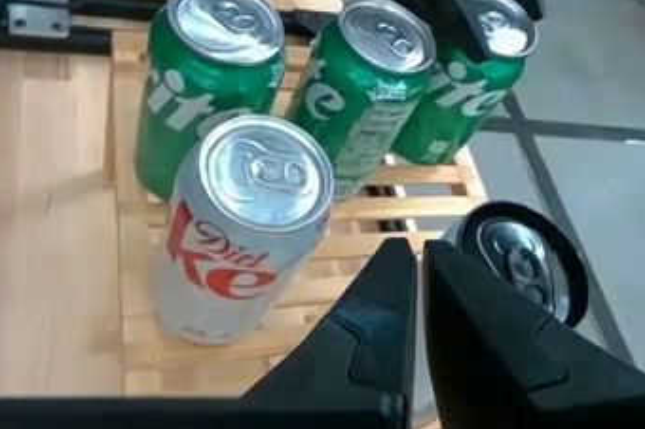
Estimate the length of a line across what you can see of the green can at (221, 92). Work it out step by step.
Actual size ≈ 5.9 cm
Endpoints: (145, 84), (273, 99)
Size in the image = √((273 − 145)² + (99 − 84)²) = 129 px
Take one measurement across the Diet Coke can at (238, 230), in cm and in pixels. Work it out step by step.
Actual size ≈ 5.9 cm
Endpoints: (169, 213), (312, 249)
Size in the image = √((312 − 169)² + (249 − 213)²) = 147 px
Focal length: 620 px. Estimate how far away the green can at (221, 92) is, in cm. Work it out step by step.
Distance from the camera = focal length × actual size / size in the image = 620 × 5.9 / 129 = 28.4 cm
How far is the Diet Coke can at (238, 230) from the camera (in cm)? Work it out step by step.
Distance from the camera = focal length × actual size / size in the image = 620 × 5.9 / 147 = 24.9 cm
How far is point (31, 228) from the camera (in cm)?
48.3
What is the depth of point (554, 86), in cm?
235.4
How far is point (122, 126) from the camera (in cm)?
37.1
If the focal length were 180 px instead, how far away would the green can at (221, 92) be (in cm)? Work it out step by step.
Distance from the camera = focal length × actual size / size in the image = 180 × 5.9 / 129 = 8.2 cm
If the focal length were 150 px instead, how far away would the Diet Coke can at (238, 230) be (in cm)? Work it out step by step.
Distance from the camera = focal length × actual size / size in the image = 150 × 5.9 / 147 = 6.0 cm
